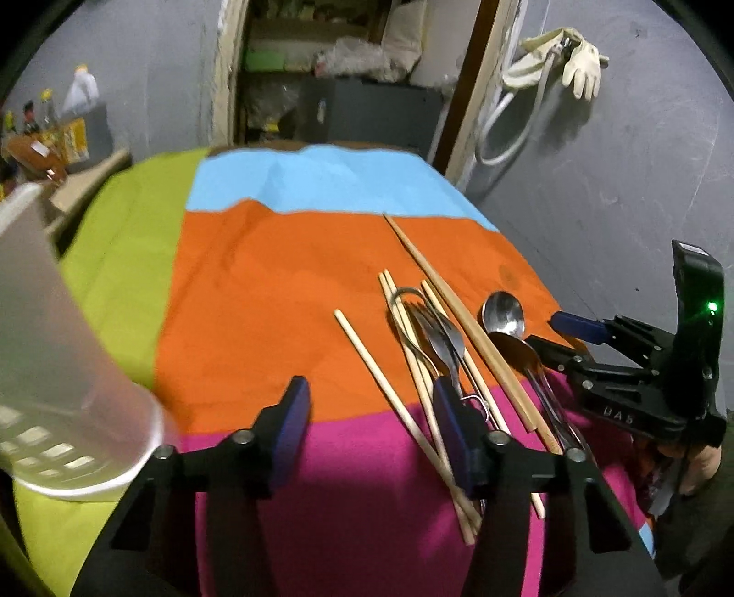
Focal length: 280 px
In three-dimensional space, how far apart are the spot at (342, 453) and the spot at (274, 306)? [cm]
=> Around 10.0 centimetres.
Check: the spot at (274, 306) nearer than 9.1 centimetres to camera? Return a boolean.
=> False
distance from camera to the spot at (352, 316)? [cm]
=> Around 18.4 centimetres.
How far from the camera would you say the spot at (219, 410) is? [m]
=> Around 0.124 metres.
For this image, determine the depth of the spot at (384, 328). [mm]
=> Around 184 millimetres.
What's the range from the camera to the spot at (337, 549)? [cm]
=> Around 9.1 centimetres.
